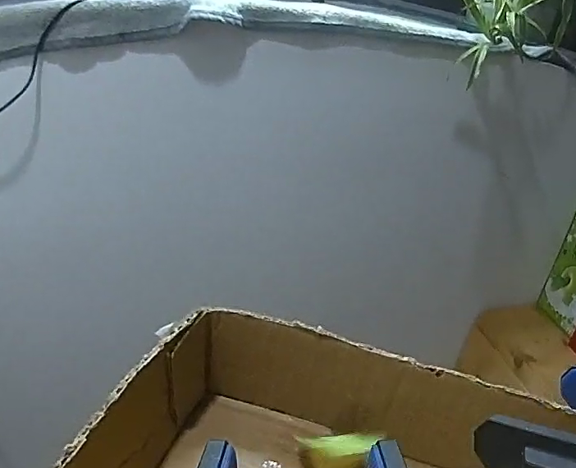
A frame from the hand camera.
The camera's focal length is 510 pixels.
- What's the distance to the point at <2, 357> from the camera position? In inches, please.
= 22.5
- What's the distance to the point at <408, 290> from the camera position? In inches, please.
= 28.9
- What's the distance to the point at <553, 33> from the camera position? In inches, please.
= 21.2
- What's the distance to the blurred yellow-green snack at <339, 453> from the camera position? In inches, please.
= 8.7
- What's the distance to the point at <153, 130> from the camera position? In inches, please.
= 20.2
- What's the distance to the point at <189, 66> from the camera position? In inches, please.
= 19.3
